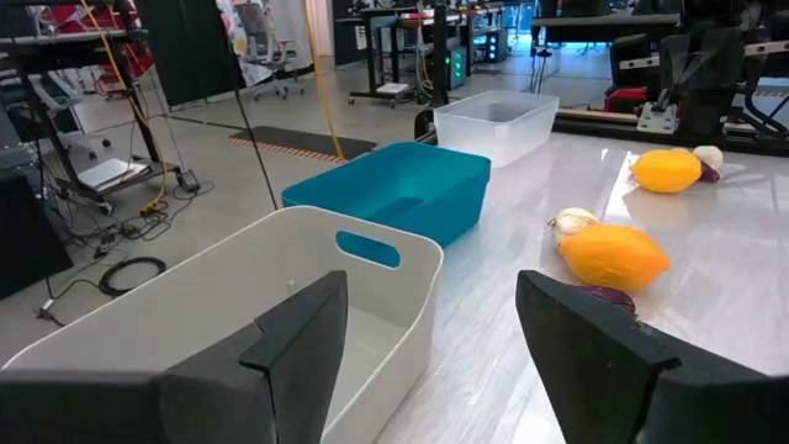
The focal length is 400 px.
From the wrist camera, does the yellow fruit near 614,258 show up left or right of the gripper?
right
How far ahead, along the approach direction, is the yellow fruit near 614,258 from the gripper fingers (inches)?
7.1 inches
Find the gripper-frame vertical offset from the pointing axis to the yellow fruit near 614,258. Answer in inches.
2.8 inches down
